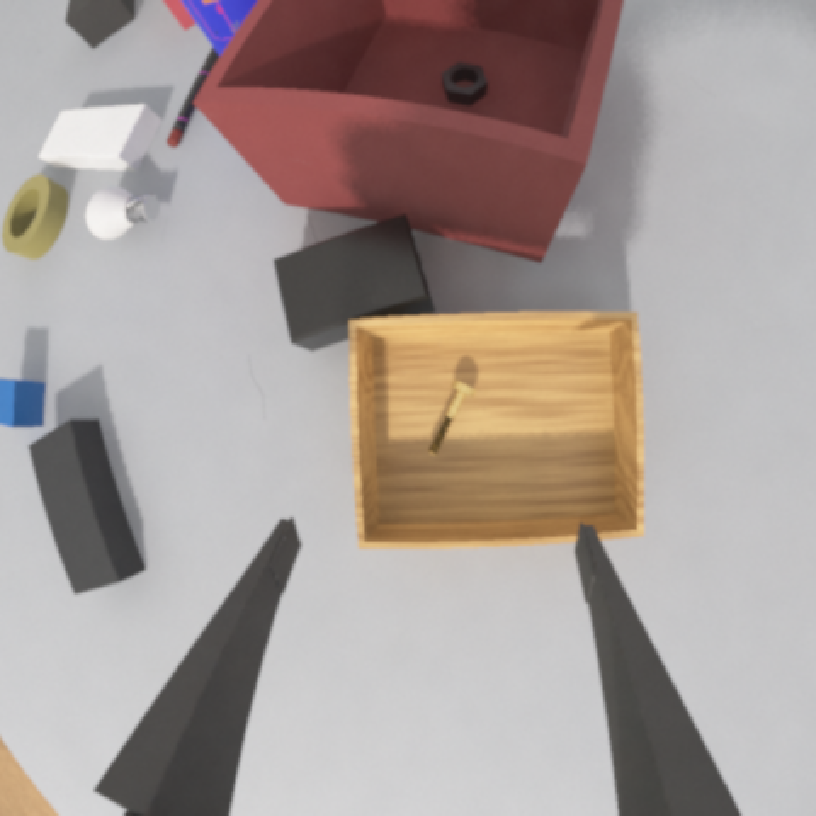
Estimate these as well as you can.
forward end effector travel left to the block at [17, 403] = 5.7 centimeters
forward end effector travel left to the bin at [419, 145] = 4.8 centimeters
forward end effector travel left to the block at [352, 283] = 7.4 centimeters
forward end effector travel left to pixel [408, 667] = 1.7 centimeters
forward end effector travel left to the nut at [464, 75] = 14.7 centimeters
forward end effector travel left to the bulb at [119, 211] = 10.4 centimeters
